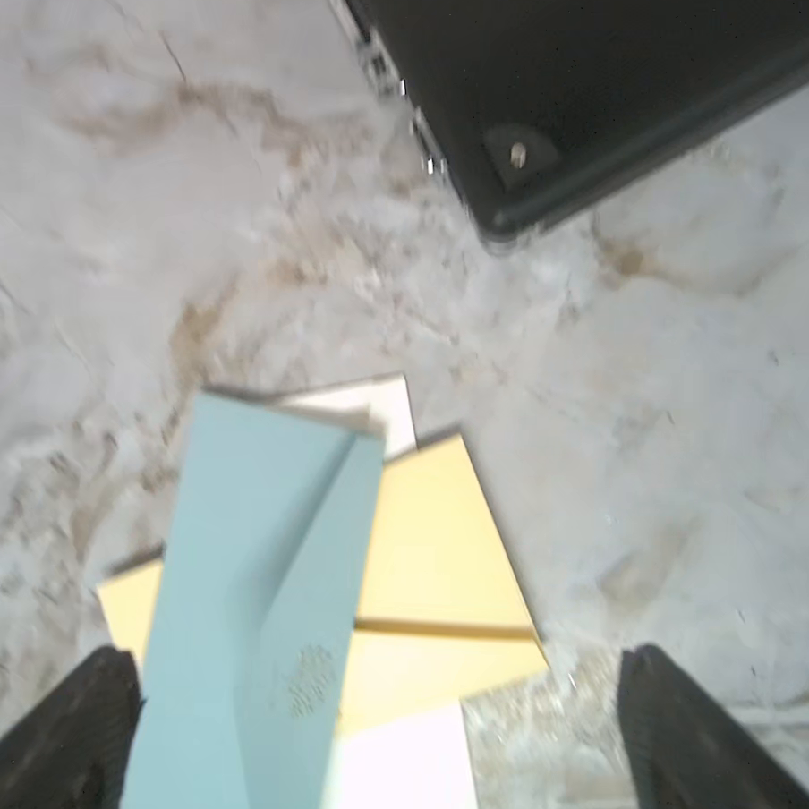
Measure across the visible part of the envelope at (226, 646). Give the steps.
Actual size ≈ 10.8 cm
Opposite edges: (149, 632), (344, 668)
Apparent size = sqrt((344 - 149)^2 + (668 - 632)^2) = 198 px
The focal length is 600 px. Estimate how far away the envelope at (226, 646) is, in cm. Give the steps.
Depth = focal length * actual size / apparent size = 600 * 10.8 / 198 = 32.7 cm
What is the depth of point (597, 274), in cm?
29.6
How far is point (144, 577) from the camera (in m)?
0.329
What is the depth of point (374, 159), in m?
0.321
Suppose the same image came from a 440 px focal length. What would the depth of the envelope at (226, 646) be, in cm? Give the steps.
Depth = focal length * actual size / apparent size = 440 * 10.8 / 198 = 24.0 cm
